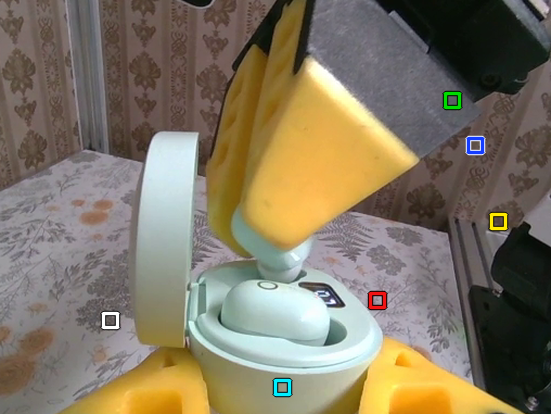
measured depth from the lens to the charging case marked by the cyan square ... 0.080 meters.
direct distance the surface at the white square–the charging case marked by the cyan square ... 0.425 meters.
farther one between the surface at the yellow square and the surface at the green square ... The surface at the yellow square.
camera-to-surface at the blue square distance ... 0.703 meters.
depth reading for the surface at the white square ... 0.455 meters.
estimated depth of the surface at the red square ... 0.538 meters.
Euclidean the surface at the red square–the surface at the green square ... 0.463 meters.
